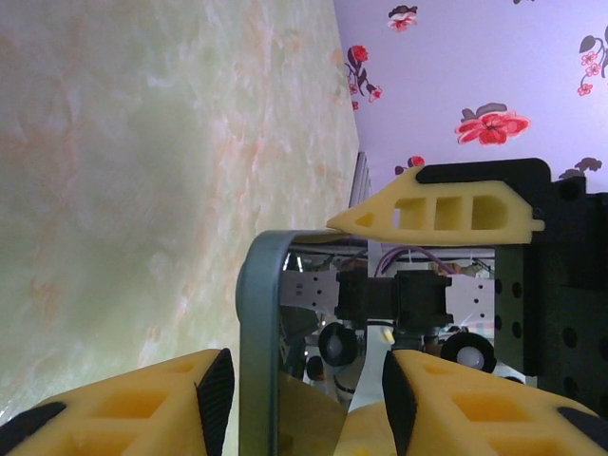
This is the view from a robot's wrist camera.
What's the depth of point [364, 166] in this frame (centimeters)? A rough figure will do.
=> Seen from the camera, point [364, 166] lies at a depth of 73 centimeters.
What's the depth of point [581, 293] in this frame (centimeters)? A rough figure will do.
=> Seen from the camera, point [581, 293] lies at a depth of 12 centimeters.
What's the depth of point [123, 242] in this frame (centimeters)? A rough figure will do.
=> Seen from the camera, point [123, 242] lies at a depth of 16 centimeters.
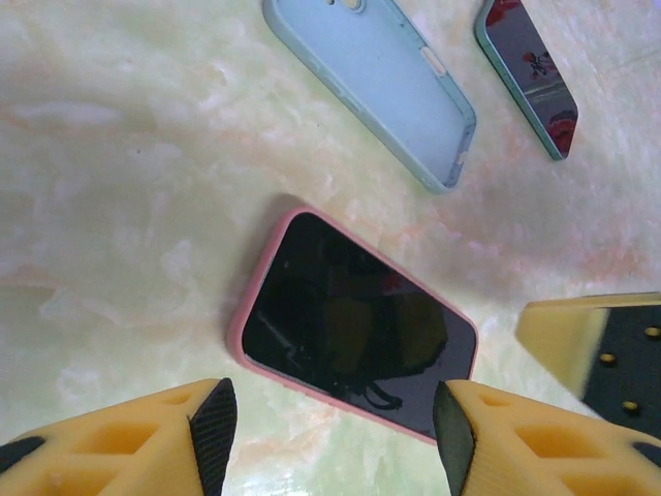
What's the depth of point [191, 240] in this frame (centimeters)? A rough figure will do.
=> Seen from the camera, point [191, 240] lies at a depth of 16 centimeters.
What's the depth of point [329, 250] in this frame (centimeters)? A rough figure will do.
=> Seen from the camera, point [329, 250] lies at a depth of 19 centimeters.
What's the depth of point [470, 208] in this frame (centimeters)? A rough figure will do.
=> Seen from the camera, point [470, 208] lies at a depth of 27 centimeters.
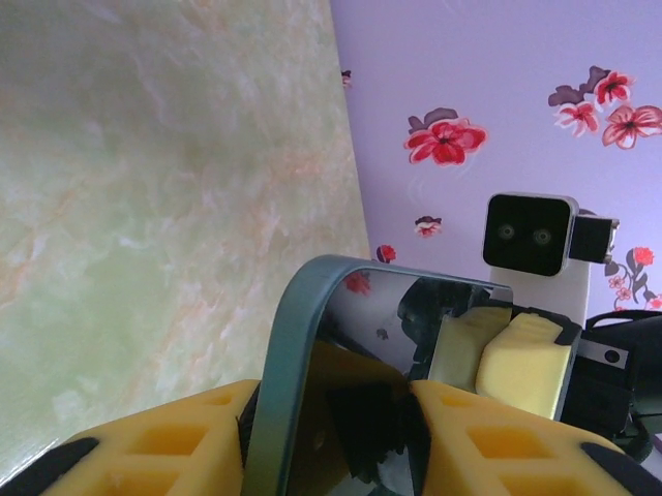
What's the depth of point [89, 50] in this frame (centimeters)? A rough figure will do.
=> Seen from the camera, point [89, 50] lies at a depth of 22 centimeters.
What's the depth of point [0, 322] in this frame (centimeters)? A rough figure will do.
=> Seen from the camera, point [0, 322] lies at a depth of 17 centimeters.
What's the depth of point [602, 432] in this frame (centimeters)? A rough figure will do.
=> Seen from the camera, point [602, 432] lies at a depth of 19 centimeters.
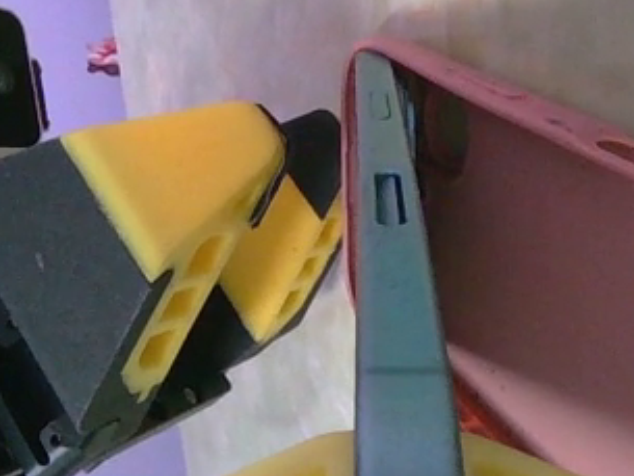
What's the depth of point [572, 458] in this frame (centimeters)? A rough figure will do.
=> Seen from the camera, point [572, 458] lies at a depth of 15 centimeters.
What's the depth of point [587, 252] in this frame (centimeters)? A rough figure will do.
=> Seen from the camera, point [587, 252] lies at a depth of 14 centimeters.
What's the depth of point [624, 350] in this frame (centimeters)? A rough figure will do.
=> Seen from the camera, point [624, 350] lies at a depth of 13 centimeters.
